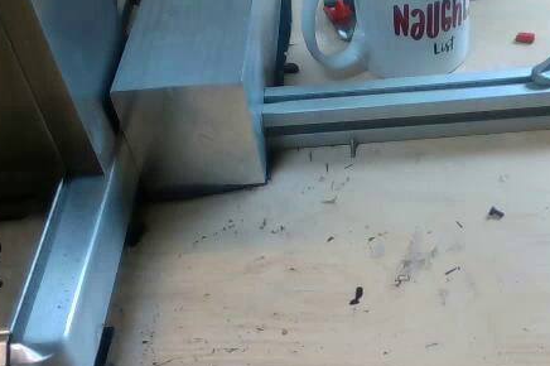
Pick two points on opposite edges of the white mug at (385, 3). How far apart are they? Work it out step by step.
Actual size ≈ 11.2 cm
Edge pixels: (304, 3), (467, 3)
Size in the image = 467 - 304 = 163 px
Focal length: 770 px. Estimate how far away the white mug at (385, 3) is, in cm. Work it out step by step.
Distance = focal length * actual size / size in the image = 770 * 11.2 / 163 = 52.9 cm
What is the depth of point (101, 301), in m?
0.397
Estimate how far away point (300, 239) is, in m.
0.462
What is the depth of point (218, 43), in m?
0.467
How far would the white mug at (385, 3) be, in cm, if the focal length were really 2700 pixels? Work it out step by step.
Distance = focal length * actual size / size in the image = 2700 * 11.2 / 163 = 185.5 cm
